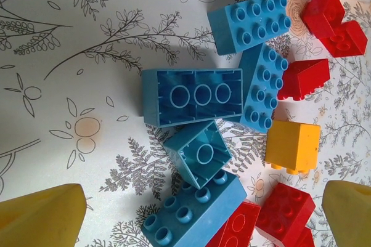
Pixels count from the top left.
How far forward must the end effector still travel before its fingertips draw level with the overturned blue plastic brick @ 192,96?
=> That'd be 61 millimeters.
